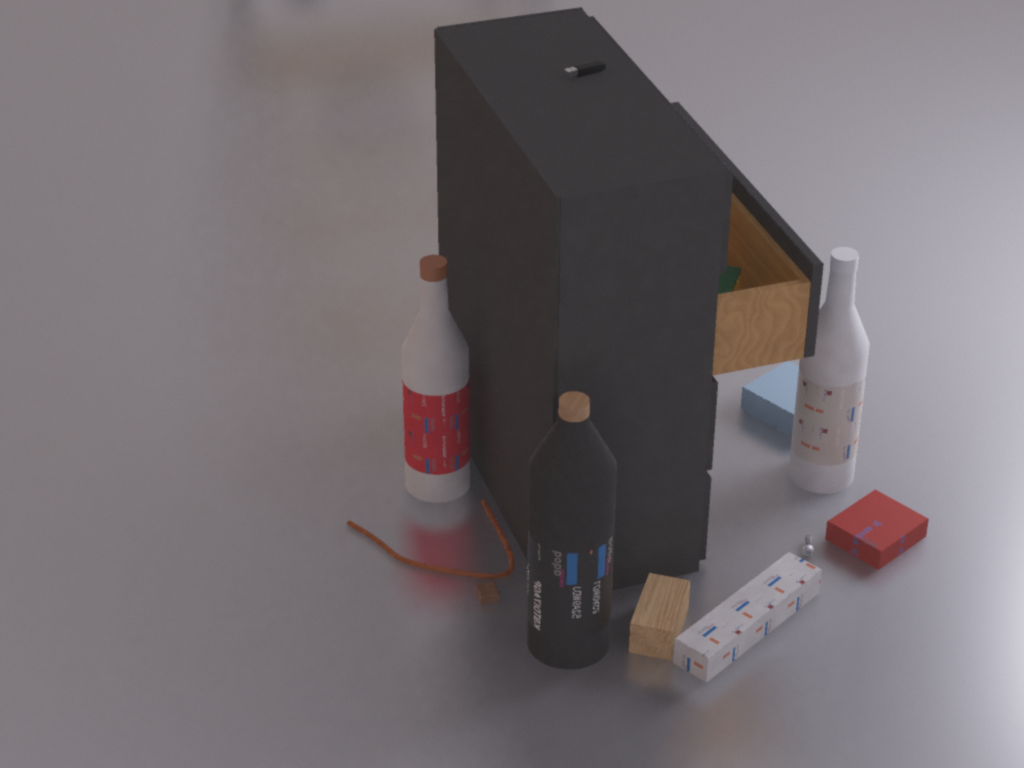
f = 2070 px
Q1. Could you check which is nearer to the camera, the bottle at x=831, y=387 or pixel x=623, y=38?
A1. bottle at x=831, y=387

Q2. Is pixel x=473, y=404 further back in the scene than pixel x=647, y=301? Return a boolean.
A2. True

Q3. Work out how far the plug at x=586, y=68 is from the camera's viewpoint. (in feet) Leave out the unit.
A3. 7.2

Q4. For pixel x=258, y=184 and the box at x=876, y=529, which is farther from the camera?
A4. pixel x=258, y=184

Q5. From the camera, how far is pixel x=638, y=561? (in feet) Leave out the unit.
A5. 7.4

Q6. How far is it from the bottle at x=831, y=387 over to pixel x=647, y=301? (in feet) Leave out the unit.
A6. 1.2

